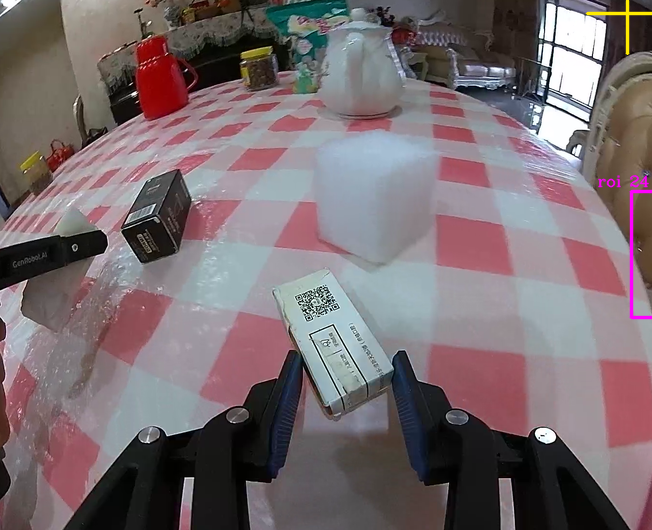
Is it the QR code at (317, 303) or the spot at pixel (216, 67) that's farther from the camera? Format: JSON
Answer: {"answer": "spot at pixel (216, 67)"}
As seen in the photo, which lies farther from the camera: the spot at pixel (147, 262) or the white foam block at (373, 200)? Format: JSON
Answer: {"answer": "spot at pixel (147, 262)"}
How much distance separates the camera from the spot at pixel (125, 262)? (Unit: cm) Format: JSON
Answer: {"answer_cm": 23}
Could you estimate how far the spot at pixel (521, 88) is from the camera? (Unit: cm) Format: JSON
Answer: {"answer_cm": 356}
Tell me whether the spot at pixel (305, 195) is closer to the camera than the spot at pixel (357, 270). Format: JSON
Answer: {"answer": false}
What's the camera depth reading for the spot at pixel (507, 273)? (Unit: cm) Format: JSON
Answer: {"answer_cm": 17}
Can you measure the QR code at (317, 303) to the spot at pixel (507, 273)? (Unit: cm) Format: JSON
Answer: {"answer_cm": 13}
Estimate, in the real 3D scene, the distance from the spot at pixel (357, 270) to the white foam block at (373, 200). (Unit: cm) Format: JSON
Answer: {"answer_cm": 5}
